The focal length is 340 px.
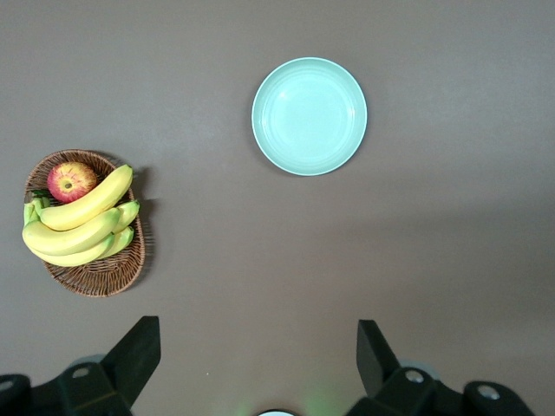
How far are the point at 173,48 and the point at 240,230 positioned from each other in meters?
0.346

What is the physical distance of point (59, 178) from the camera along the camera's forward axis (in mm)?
563

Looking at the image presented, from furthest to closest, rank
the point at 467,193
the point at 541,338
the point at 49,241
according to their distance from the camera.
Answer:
the point at 541,338 > the point at 467,193 > the point at 49,241

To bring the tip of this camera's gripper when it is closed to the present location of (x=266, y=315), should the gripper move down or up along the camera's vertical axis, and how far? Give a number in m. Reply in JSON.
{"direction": "down", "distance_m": 0.146}

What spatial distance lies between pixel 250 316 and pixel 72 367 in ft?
1.934

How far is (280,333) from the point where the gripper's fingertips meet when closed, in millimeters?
544

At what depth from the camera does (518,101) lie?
0.592 m

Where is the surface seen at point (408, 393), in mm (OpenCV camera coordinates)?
(37, 53, 97)

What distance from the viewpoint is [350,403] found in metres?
0.703

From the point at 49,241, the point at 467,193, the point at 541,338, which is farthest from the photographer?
the point at 541,338

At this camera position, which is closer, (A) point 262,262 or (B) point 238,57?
(B) point 238,57

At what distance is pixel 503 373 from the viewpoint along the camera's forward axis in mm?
684

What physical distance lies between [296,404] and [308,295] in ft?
0.810

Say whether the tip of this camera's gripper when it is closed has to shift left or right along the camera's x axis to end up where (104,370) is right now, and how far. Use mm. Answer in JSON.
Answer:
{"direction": "left", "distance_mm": 48}

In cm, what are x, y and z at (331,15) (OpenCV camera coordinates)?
(8.8, -33.7, 57.2)

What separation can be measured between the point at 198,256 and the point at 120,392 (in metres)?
0.548

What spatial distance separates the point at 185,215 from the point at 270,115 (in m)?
0.244

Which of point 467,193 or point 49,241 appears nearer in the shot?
point 49,241

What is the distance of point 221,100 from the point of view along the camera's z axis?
0.599m

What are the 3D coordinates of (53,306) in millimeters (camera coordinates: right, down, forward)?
(-461, 192, 676)

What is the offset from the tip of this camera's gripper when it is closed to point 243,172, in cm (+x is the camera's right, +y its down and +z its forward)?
(-5.8, -13.4, 45.7)

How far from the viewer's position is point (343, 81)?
57.4cm

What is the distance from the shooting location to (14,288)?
0.670 m

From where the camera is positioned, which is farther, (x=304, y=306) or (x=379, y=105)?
(x=304, y=306)

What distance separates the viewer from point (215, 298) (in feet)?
2.187

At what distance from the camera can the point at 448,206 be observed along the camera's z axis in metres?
0.626

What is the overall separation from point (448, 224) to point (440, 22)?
0.358 m
